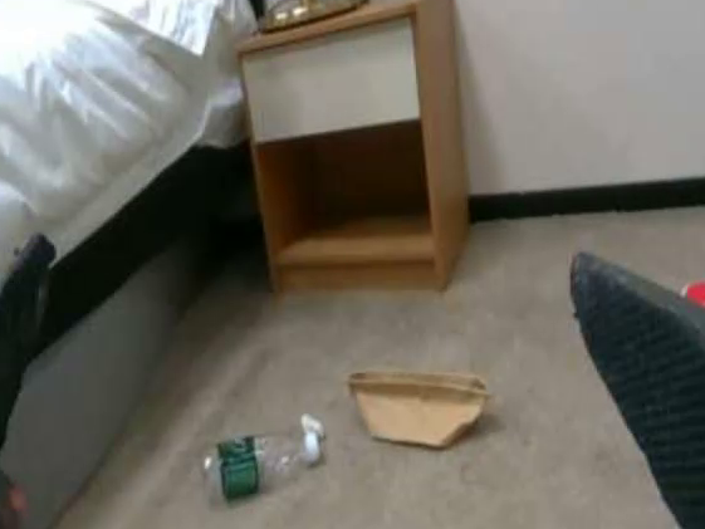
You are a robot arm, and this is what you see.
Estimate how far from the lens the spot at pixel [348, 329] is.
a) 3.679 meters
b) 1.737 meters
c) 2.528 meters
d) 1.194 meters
d)
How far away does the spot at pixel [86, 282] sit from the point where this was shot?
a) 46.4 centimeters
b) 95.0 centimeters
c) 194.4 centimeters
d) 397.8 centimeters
b)
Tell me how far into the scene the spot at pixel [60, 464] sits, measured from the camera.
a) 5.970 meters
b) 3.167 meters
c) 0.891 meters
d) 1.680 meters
c)
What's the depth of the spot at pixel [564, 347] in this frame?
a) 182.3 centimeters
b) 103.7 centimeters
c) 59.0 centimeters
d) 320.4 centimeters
b)
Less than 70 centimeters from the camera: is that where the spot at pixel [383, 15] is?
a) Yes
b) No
b)
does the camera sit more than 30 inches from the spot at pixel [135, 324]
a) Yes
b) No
a)
